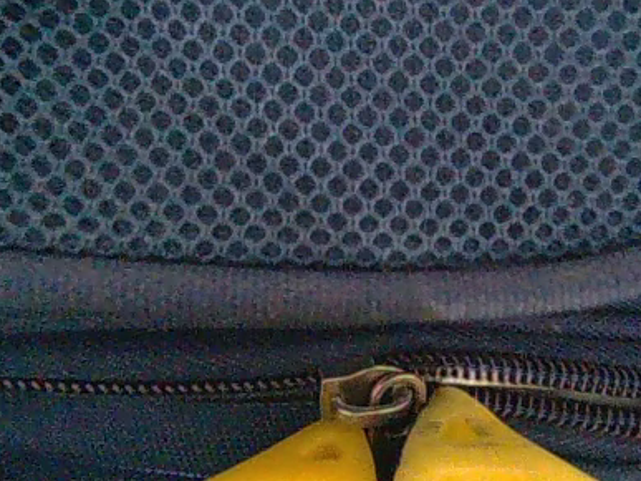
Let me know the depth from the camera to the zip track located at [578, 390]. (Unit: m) 0.093 m
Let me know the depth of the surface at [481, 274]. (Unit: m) 0.077 m
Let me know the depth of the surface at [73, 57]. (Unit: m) 0.075 m
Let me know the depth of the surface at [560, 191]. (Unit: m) 0.076 m
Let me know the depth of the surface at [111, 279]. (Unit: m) 0.078 m
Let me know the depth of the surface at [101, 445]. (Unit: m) 0.103 m
